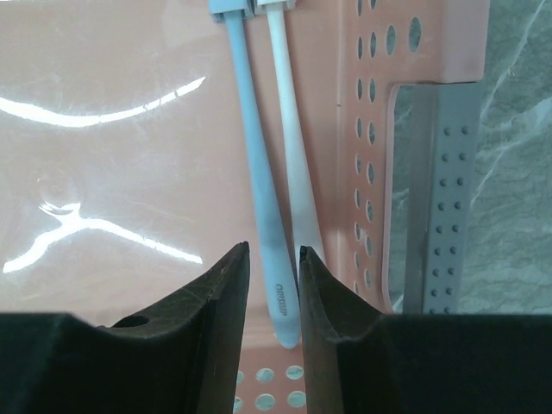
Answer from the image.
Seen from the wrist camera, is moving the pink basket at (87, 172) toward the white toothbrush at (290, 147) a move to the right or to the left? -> right
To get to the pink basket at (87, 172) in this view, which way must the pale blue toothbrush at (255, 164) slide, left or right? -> left
